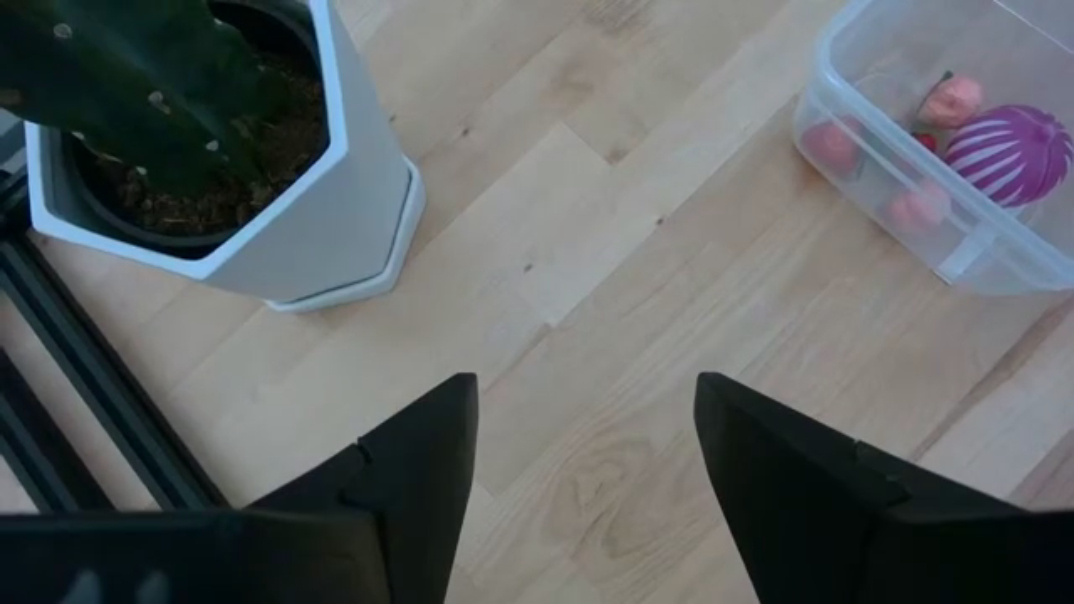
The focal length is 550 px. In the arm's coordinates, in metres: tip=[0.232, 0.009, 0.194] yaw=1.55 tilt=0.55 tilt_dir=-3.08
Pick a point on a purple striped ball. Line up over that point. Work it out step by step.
Purple striped ball: at (1012, 145)
Spot straight below the gripper: (577, 411)
Gap right in the picture ≈ 0.228 m
Gap up in the picture ≈ 0.137 m
Picture right, in the arm's axes = (cos(yaw), sin(yaw)) = (cos(1.55), sin(1.55)) = (0.021, 1.000)
Picture up, in the arm's axes = (-sin(yaw), cos(yaw)) = (-1.000, 0.021)
Move = gap right × picture right + gap up × picture up = 0.228 × (0.021, 1.000) + 0.137 × (-1.000, 0.021) = (-0.132, 0.231) m
New position = tip + move = (0.232, 0.009) + (-0.132, 0.231) = (0.100, 0.240) m
Distance to move = √((-0.132)² + 0.231²) = 0.266 m
Lined up already (within 0.02 m)? 0.266 ≥ 0.02, so no
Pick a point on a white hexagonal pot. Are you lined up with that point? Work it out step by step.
White hexagonal pot: at (314, 257)
Spot straight below the gripper: (577, 411)
Gap right in the picture ≈ -0.124 m
Gap up in the picture ≈ 0.070 m
Picture right, in the arm's axes = (cos(yaw), sin(yaw)) = (cos(1.55), sin(1.55)) = (0.021, 1.000)
Picture up, in the arm's axes = (-sin(yaw), cos(yaw)) = (-1.000, 0.021)
Move = gap right × picture right + gap up × picture up = -0.124 × (0.021, 1.000) + 0.070 × (-1.000, 0.021) = (-0.073, -0.123) m
New position = tip + move = (0.232, 0.009) + (-0.073, -0.123) = (0.159, -0.114) m
Distance to move = √((-0.073)² + (-0.123)²) = 0.143 m
Lined up (within 0.02 m)? 0.143 ≥ 0.02, so no
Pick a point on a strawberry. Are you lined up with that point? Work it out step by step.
Strawberry: at (829, 145)
Spot straight below the gripper: (577, 411)
Gap right in the picture ≈ 0.138 m
Gap up in the picture ≈ 0.142 m
Picture right, in the arm's axes = (cos(yaw), sin(yaw)) = (cos(1.55), sin(1.55)) = (0.021, 1.000)
Picture up, in the arm's axes = (-sin(yaw), cos(yaw)) = (-1.000, 0.021)
Move = gap right × picture right + gap up × picture up = 0.138 × (0.021, 1.000) + 0.142 × (-1.000, 0.021) = (-0.139, 0.141) m
New position = tip + move = (0.232, 0.009) + (-0.139, 0.141) = (0.093, 0.150) m
Distance to move = √((-0.139)² + 0.141²) = 0.198 m
Lined up (within 0.02 m)? 0.198 ≥ 0.02, so no
